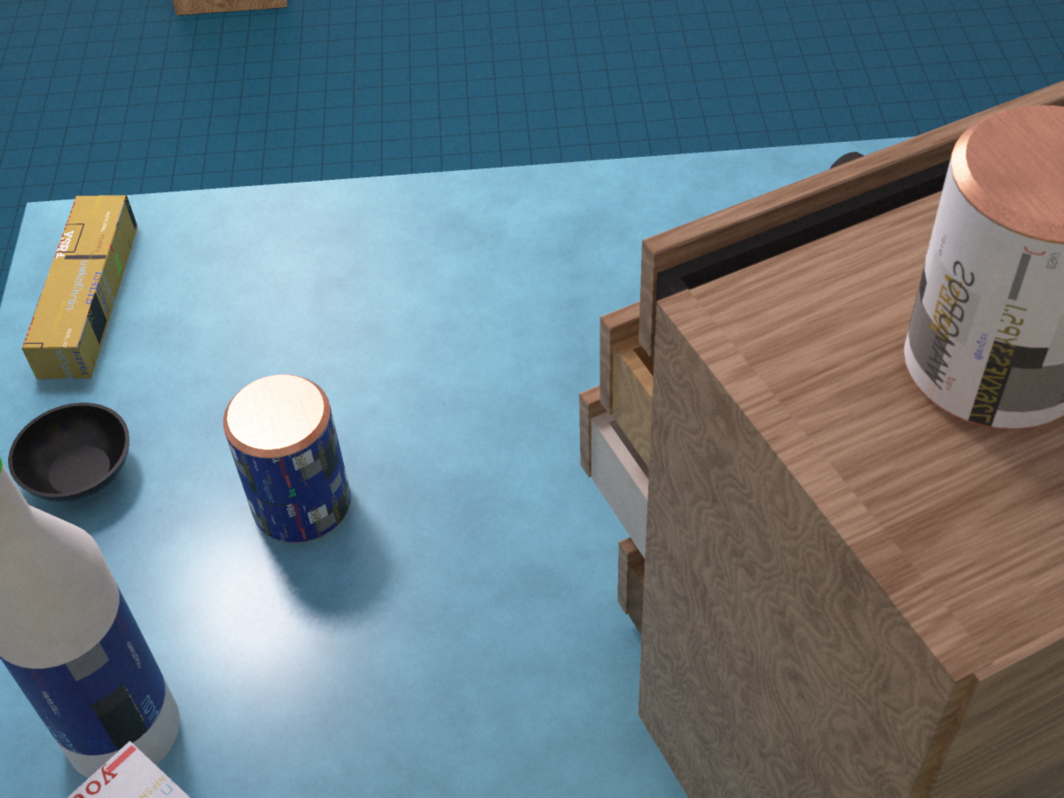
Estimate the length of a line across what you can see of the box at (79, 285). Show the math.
Real span ≈ 5.7 cm
Edge pixels: (47, 276), (116, 297)
Span in the image = √((116 - 47)² + (297 - 276)²) = 72 px
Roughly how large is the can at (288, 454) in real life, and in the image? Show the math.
Real span ≈ 12.6 cm
Edge pixels: (263, 377), (317, 538)
Span in the image = √((317 - 263)² + (538 - 377)²) = 170 px
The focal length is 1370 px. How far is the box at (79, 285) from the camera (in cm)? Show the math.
Distance from the camera = focal length · real span / span in the image = 1370 · 5.7 / 72 = 108.5 cm
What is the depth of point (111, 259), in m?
1.159
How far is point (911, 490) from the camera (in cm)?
53.3
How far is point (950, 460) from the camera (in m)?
0.541
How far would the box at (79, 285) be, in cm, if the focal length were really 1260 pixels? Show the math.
Distance from the camera = focal length · real span / span in the image = 1260 · 5.7 / 72 = 99.8 cm
